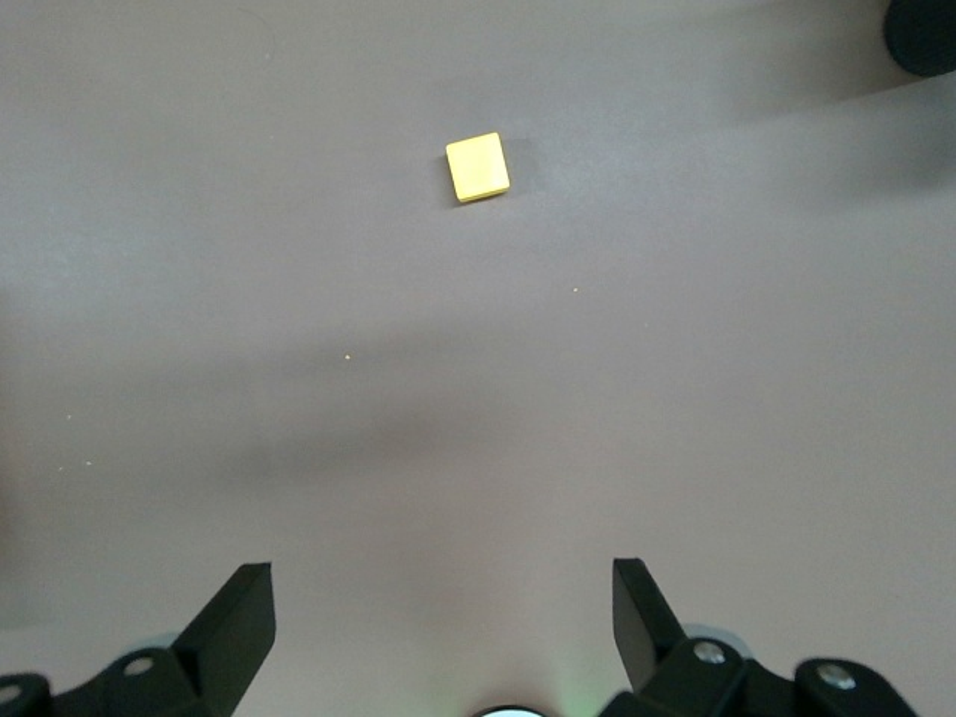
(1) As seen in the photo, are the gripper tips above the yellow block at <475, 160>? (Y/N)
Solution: N
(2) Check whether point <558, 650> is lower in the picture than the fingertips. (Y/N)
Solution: Y
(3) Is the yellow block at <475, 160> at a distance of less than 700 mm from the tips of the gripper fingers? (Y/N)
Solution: Y
